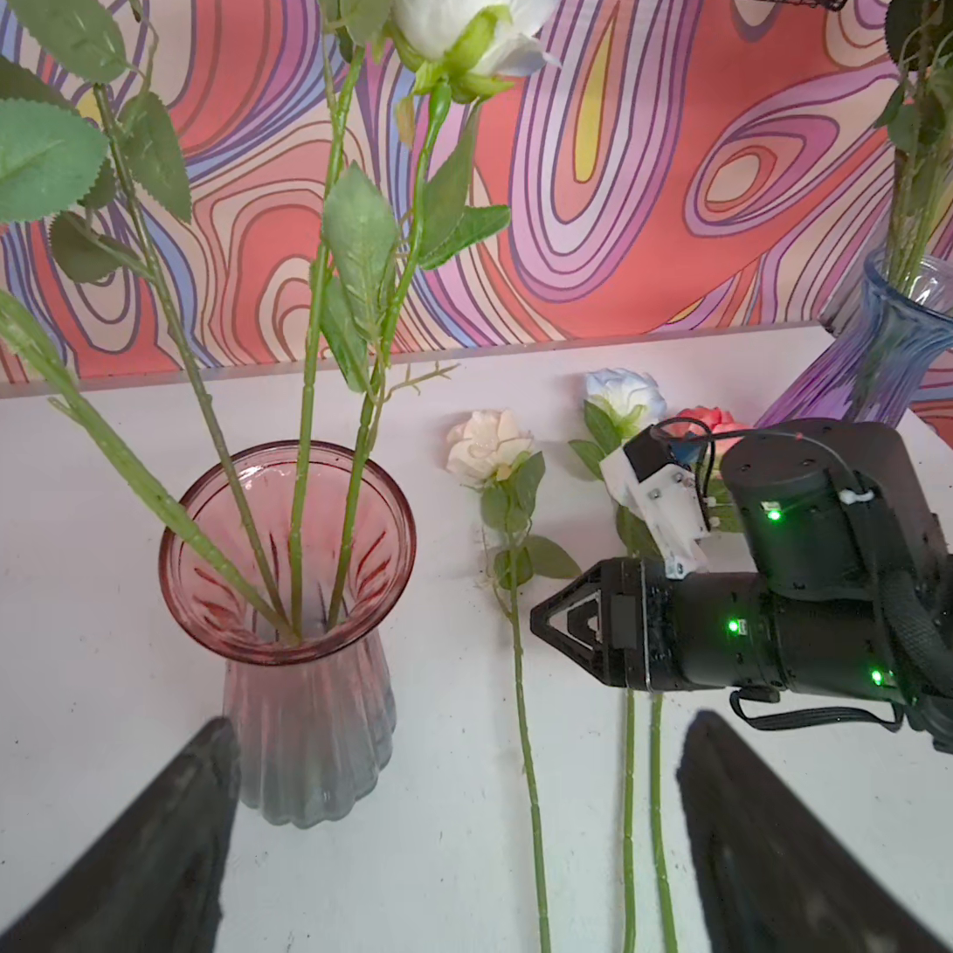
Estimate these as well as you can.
1. If the green stem located at (657, 838) and the vase located at (307, 696) are sorted by x with reverse=False, which ends up last, the vase located at (307, 696) or the green stem located at (657, 838)?
a: the green stem
b: the vase
a
2. If someone wants to set a spoon beside the vase located at (307, 696) on the side opposite the gripper, which side, right or left, in the camera's view should they use?
a: left
b: right
a
3. If only the right half of the picture were kept, would the green stem located at (657, 838) be cropped out?
a: yes
b: no
b
